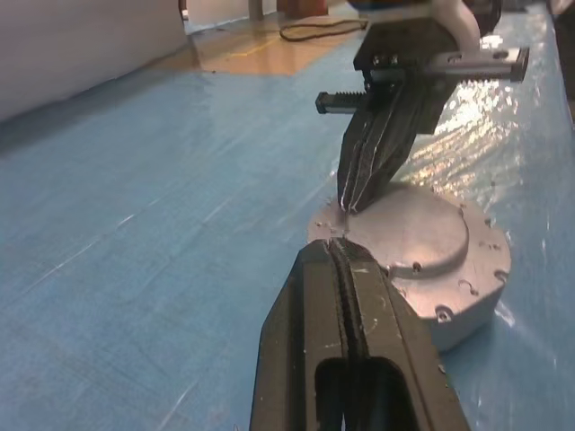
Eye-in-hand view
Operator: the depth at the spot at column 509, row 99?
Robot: 38.8 centimetres
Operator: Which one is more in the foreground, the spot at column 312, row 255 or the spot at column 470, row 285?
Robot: the spot at column 312, row 255
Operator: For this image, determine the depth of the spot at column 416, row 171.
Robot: 29.5 centimetres
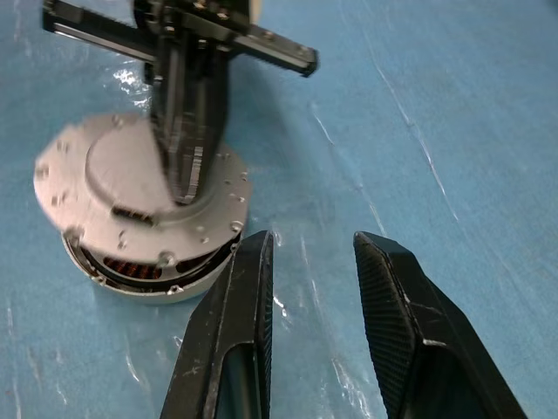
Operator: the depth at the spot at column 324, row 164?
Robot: 24.5 centimetres
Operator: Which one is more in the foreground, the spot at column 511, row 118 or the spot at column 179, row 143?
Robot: the spot at column 179, row 143
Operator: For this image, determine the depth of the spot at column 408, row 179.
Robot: 24.9 centimetres
